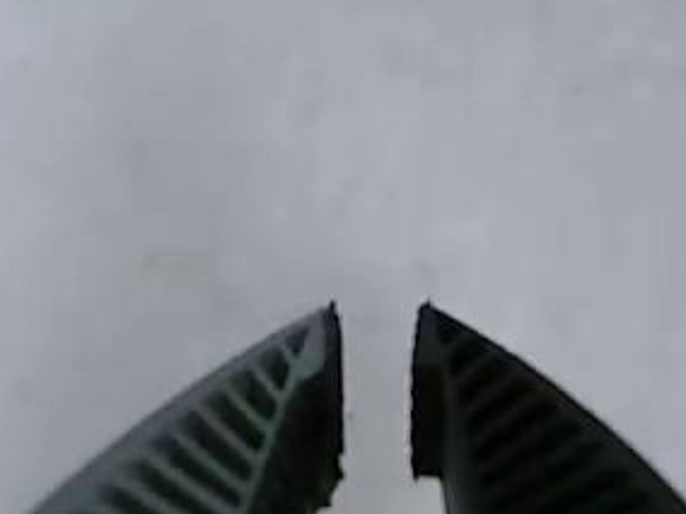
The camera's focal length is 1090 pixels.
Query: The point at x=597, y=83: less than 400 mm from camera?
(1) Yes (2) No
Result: 1
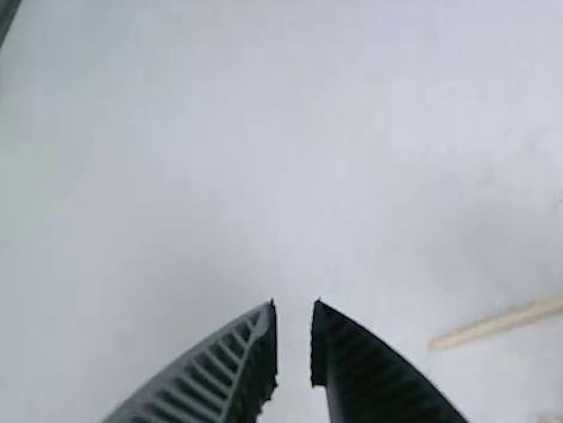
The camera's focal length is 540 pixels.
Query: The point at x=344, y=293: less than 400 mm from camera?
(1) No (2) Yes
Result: 2
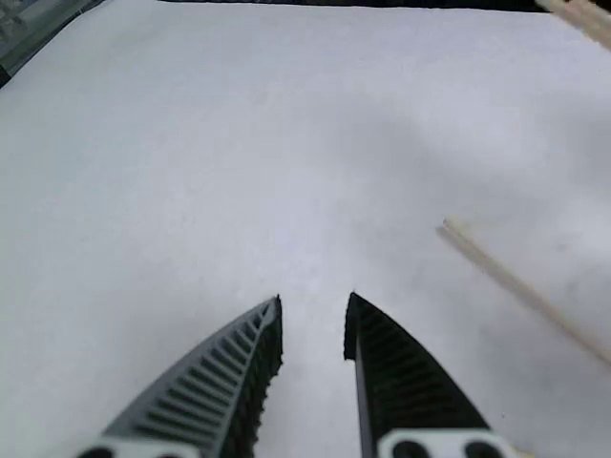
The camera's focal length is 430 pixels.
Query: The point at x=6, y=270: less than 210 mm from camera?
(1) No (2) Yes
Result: 1
